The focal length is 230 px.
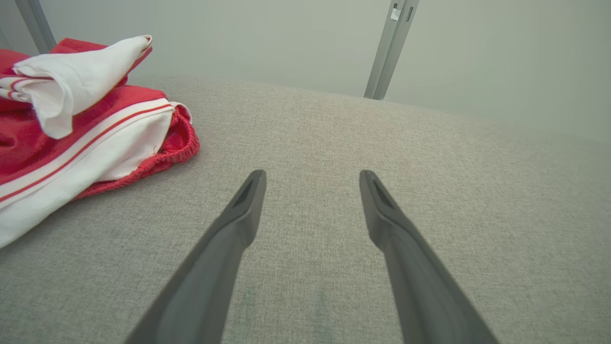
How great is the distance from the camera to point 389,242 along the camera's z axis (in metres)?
0.074

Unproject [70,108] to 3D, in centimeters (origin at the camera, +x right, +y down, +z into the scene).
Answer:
(-16.1, -3.7, 15.1)

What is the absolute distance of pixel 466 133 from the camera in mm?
359

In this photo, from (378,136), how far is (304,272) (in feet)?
0.681

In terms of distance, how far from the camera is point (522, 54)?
0.655m

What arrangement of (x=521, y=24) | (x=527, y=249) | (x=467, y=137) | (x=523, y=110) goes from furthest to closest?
1. (x=523, y=110)
2. (x=521, y=24)
3. (x=467, y=137)
4. (x=527, y=249)

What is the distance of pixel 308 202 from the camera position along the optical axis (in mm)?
212

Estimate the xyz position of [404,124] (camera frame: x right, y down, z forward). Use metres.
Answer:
(0.150, -0.057, 0.351)

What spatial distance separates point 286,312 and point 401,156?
0.213m

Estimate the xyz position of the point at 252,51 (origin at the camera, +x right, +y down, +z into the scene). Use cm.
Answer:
(-15.5, -32.6, 67.8)

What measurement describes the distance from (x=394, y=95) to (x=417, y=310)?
2.597ft

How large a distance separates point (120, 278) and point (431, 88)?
33.30 inches

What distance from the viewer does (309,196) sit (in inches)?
8.60

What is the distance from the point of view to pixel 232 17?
2.047 ft

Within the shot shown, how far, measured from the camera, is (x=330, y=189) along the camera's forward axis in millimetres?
227

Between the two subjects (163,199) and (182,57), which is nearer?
(163,199)

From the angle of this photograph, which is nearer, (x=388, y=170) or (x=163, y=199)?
(x=163, y=199)

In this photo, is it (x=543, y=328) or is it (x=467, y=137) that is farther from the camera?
(x=467, y=137)

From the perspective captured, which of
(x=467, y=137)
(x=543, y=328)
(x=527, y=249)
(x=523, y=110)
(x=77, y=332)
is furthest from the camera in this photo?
(x=523, y=110)

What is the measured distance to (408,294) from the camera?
61 mm

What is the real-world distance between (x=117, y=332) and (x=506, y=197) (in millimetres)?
359

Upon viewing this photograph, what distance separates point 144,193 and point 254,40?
594 mm

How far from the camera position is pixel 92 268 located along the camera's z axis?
0.495ft
